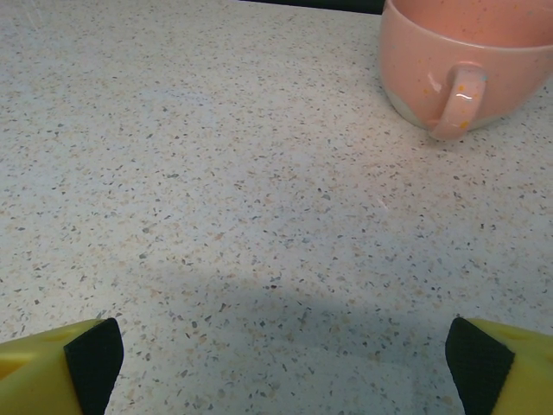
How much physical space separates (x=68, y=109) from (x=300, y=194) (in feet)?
0.659

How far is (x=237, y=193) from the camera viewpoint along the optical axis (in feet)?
0.706

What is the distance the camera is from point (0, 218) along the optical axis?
201 millimetres

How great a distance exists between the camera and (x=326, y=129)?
255 millimetres

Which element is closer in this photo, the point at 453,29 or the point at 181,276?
the point at 181,276

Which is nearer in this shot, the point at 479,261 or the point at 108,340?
the point at 108,340

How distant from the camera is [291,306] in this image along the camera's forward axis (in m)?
0.170

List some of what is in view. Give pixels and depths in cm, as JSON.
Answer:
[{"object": "pink cup", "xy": [457, 60], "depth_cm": 18.5}]

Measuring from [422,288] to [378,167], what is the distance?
89 millimetres

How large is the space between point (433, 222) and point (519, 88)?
93 millimetres

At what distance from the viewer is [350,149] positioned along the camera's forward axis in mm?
241

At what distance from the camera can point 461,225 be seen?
0.661 feet

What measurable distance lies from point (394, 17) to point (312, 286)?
0.169m

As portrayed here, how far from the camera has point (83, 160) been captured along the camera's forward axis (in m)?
0.232

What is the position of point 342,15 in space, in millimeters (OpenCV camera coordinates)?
(73, -219, 376)

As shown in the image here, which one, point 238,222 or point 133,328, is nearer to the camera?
point 133,328

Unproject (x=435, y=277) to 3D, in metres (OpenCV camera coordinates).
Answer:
(0.084, 0.036, 0.180)

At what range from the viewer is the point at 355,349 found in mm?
157
